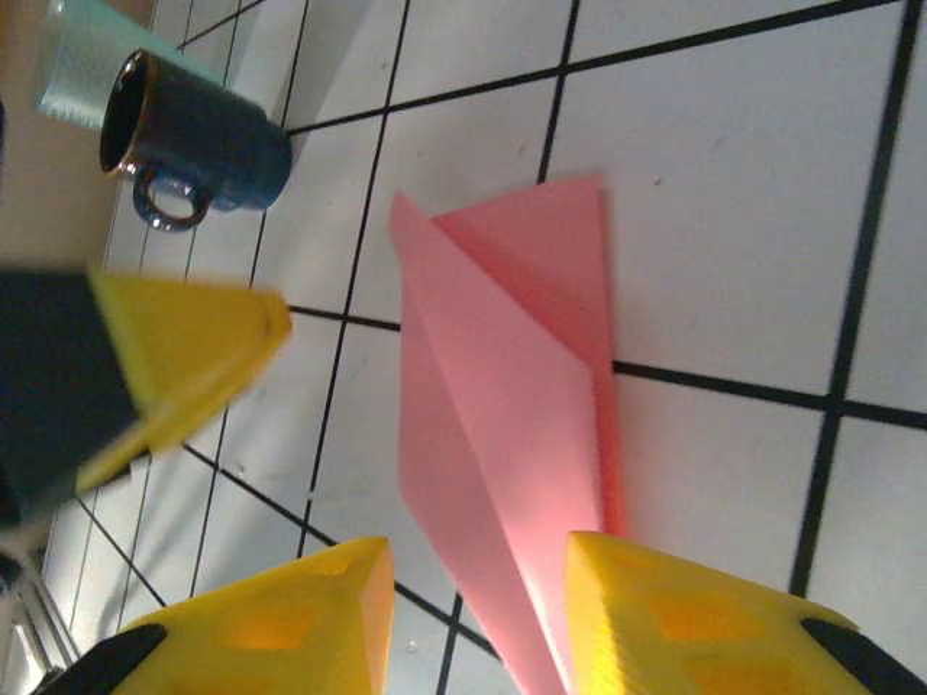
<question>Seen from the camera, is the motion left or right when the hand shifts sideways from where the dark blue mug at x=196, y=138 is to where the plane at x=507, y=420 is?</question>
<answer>right</answer>
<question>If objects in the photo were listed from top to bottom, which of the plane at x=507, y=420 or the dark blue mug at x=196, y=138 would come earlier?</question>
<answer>the dark blue mug</answer>
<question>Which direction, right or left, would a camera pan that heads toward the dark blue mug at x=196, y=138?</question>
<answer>left</answer>
